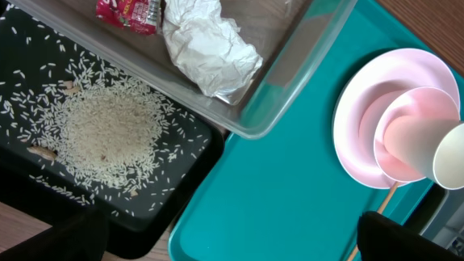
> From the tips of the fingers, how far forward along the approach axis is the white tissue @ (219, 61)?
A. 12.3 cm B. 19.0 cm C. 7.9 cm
B.
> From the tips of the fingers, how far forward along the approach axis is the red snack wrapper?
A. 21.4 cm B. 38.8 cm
A.
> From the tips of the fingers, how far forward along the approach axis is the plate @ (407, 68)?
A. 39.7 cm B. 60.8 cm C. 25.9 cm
C.
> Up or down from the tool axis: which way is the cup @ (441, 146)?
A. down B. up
A.
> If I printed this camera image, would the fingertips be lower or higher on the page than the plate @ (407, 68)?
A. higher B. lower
B.
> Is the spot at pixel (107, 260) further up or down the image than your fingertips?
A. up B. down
B.
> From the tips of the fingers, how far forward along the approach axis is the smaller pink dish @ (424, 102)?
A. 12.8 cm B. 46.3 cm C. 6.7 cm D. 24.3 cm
D.
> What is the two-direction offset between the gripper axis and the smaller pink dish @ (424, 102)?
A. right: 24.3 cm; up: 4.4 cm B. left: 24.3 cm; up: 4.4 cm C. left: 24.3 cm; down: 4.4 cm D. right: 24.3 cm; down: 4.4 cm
D.
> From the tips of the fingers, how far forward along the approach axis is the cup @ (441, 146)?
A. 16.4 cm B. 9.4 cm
A.
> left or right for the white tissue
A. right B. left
B.
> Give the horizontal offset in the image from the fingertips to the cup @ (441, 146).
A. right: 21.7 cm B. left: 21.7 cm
A.
